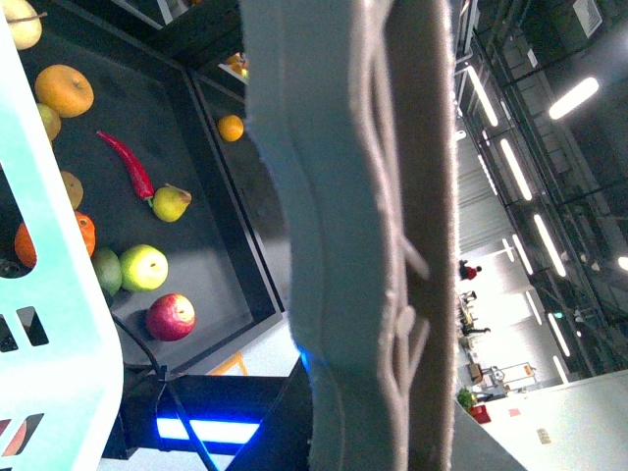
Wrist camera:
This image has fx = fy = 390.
### Which object lies further away from the lens, the point at column 218, row 18 or the point at column 187, row 290?
The point at column 218, row 18.

### Which object lies further away from the lens, the point at column 79, row 278 or the point at column 158, row 226?
The point at column 158, row 226.

### Which object lies further away from the lens, the point at column 79, row 270 or the point at column 116, row 89?
The point at column 116, row 89.

### Depth reading at the point at column 92, row 375?
217 mm.

### What is the Euclidean distance between the point at column 158, row 226 and the point at column 79, row 278?
607 mm.

### Distance between the point at column 79, row 270 and the point at column 92, row 375 please
60 mm.

